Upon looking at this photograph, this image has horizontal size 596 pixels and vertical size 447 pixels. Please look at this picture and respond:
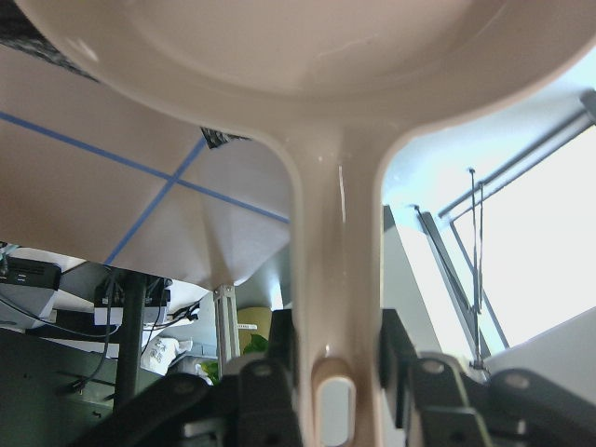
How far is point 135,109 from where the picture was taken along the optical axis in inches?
19.18

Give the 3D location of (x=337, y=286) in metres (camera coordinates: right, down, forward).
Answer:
(0.011, 0.021, 0.146)

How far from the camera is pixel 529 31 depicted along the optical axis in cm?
15.9

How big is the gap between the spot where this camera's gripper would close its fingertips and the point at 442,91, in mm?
96

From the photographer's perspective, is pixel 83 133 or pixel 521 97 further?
pixel 83 133

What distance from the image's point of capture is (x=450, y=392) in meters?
0.095

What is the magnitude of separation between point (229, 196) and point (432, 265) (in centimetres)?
135.2

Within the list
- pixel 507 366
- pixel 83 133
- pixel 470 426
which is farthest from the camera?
pixel 507 366

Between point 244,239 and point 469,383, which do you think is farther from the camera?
point 244,239

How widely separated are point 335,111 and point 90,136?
434 millimetres

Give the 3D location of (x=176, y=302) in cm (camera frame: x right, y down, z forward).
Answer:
(-29.2, 18.0, 98.2)

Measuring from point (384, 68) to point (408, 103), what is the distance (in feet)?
0.117

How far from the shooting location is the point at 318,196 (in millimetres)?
143

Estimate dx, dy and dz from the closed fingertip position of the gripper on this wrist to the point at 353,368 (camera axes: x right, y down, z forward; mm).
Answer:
(5, 10, -13)

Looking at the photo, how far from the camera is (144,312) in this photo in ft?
2.775

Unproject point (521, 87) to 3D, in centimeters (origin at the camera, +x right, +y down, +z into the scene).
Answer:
(6.7, -4.2, 13.6)

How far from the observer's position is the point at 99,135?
19.88 inches

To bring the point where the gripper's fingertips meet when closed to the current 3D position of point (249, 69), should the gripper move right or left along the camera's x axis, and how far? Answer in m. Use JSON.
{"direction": "left", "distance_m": 0.036}

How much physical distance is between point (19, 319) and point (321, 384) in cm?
87.0

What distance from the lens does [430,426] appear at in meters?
0.080

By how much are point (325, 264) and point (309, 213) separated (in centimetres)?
1.8

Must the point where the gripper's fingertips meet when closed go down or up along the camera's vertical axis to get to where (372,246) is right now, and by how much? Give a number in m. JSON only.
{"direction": "up", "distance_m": 0.031}

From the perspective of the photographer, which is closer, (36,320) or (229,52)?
(229,52)

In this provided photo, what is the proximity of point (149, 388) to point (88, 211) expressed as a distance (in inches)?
22.40

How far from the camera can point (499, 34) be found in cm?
17.2

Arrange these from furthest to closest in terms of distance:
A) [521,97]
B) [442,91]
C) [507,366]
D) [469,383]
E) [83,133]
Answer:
[507,366], [83,133], [442,91], [521,97], [469,383]

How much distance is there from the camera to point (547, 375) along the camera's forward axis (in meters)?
1.539
